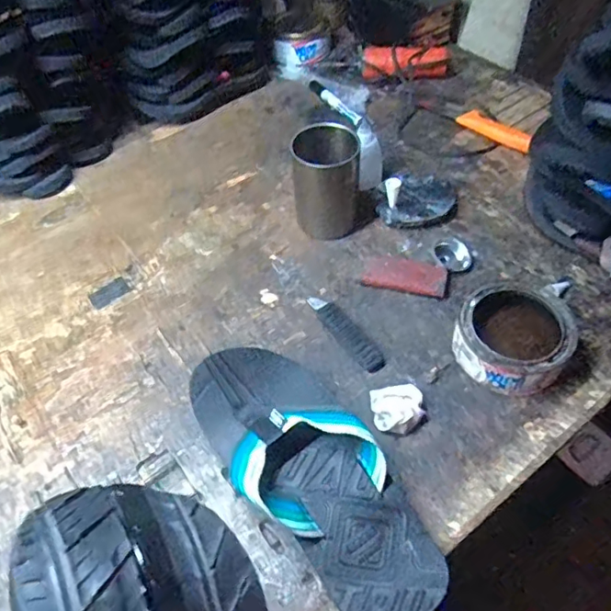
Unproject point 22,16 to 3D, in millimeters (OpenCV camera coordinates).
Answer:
(-312, -318, 606)

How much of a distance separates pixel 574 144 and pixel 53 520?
1.768ft

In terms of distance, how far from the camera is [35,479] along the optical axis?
49.3 centimetres

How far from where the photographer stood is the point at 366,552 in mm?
414

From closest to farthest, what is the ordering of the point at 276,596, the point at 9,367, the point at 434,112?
1. the point at 276,596
2. the point at 9,367
3. the point at 434,112

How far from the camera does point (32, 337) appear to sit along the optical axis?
59.7cm

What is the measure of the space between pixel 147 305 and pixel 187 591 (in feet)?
1.269

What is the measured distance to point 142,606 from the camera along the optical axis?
0.849ft

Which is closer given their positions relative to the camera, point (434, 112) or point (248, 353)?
point (248, 353)

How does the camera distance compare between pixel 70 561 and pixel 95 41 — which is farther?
pixel 95 41

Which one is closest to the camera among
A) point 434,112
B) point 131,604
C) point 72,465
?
point 131,604

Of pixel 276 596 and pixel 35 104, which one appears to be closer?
pixel 276 596

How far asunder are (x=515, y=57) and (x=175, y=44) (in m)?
0.518

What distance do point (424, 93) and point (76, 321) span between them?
602mm

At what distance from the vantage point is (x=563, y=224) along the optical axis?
59.6 centimetres

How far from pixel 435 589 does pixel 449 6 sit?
85.1 centimetres

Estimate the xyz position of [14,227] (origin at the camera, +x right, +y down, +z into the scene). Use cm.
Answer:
(-38.1, -10.2, 71.9)

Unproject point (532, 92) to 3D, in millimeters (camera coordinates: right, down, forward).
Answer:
(347, -326, 839)

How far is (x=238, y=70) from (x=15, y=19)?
0.323 metres

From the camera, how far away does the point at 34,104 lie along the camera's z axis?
0.684 meters

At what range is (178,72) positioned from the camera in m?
0.793

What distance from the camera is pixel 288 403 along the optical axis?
49.6cm

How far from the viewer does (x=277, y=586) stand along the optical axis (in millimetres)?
426
